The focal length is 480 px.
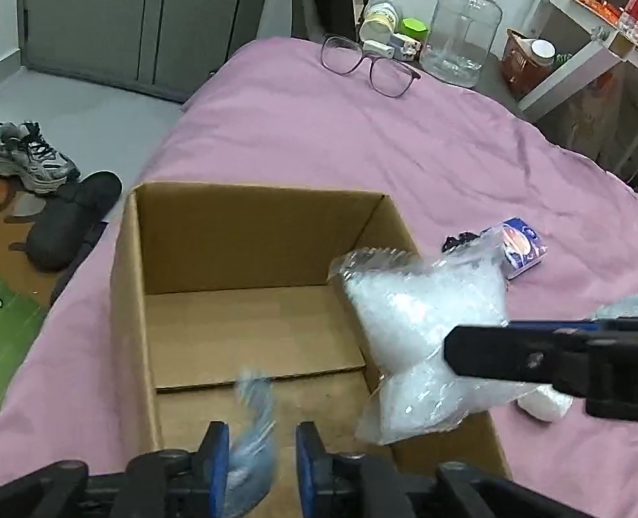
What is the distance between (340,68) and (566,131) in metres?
0.685

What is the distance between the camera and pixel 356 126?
20.50 inches

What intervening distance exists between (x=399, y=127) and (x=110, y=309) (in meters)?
0.403

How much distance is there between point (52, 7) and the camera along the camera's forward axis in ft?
3.788

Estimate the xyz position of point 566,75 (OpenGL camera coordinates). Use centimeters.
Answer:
(44.7, 33.9, -73.2)

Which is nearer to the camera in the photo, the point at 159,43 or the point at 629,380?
the point at 629,380

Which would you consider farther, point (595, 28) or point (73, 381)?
point (595, 28)

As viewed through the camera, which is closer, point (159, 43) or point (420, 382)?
point (420, 382)

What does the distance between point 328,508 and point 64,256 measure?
868 mm

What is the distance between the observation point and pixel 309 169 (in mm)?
454

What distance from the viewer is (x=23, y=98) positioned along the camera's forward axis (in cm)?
118.4

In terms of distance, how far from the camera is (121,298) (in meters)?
0.230

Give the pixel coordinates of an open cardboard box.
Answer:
(143, 277)

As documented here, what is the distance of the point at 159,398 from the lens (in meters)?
0.261

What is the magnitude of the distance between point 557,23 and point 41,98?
4.542 ft

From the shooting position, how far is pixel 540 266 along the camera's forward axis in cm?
47.1

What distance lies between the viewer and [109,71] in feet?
4.273

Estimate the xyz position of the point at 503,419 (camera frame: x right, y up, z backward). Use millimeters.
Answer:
(142, -116, -326)
